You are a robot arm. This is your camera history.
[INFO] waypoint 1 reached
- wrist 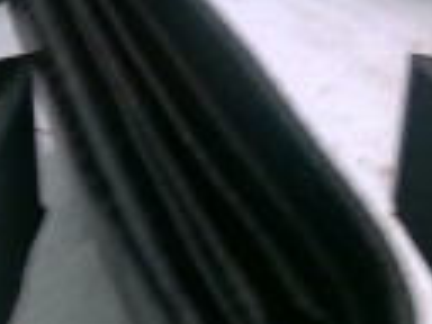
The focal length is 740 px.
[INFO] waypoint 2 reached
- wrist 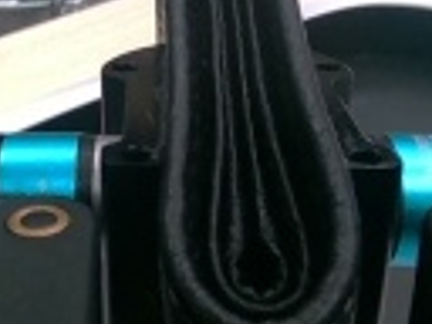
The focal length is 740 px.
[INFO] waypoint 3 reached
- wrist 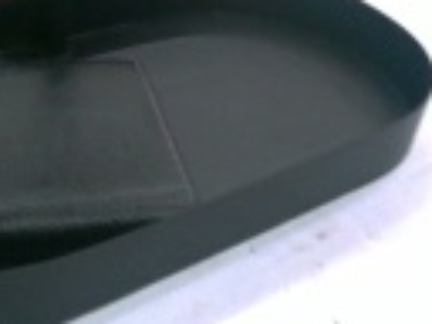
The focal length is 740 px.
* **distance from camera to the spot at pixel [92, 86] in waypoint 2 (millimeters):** 353
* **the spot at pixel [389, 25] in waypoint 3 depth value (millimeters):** 371
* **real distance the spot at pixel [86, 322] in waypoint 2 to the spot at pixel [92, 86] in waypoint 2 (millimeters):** 298
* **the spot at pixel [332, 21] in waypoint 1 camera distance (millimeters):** 241
